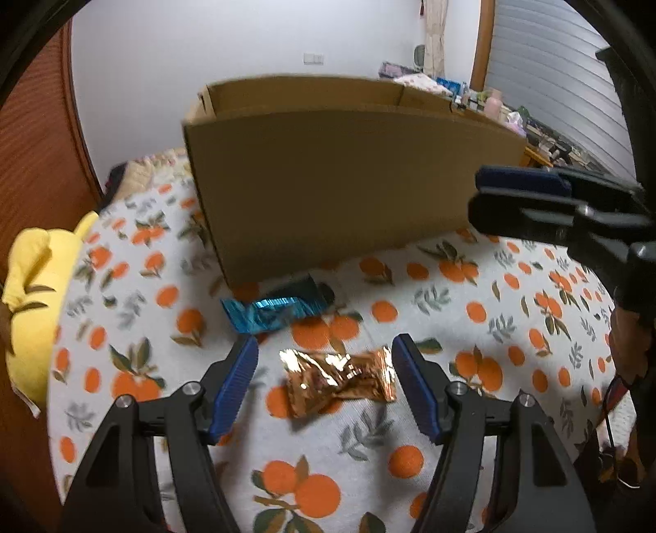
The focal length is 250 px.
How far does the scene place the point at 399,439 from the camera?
11.6 cm

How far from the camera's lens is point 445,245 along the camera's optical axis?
0.753 ft

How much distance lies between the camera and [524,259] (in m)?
0.230

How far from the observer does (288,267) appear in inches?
7.30

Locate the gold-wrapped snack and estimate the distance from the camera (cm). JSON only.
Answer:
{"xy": [338, 375], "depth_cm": 12.7}

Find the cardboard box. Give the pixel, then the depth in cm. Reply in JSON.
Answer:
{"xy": [348, 181], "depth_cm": 14.4}

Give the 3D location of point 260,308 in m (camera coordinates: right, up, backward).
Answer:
(-0.041, -0.022, -0.150)

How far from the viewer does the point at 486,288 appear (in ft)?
0.641

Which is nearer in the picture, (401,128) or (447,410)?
(447,410)

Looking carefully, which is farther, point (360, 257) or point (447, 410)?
point (360, 257)

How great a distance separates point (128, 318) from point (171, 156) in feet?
3.737

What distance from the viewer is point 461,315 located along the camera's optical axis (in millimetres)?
175

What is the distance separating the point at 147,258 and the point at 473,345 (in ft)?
0.938

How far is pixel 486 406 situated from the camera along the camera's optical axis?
0.201ft

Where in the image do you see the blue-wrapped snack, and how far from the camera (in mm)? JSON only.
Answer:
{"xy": [270, 312], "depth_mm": 151}

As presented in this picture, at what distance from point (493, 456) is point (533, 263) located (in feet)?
0.757

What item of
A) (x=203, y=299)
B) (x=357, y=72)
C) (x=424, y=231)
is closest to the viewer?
(x=203, y=299)

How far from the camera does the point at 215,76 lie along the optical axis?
4.210ft

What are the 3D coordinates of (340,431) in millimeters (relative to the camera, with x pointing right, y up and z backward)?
(8, -88, -119)

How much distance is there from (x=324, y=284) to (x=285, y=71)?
6.704ft

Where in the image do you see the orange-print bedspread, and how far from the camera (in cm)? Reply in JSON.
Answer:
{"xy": [512, 328], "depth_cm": 16.7}
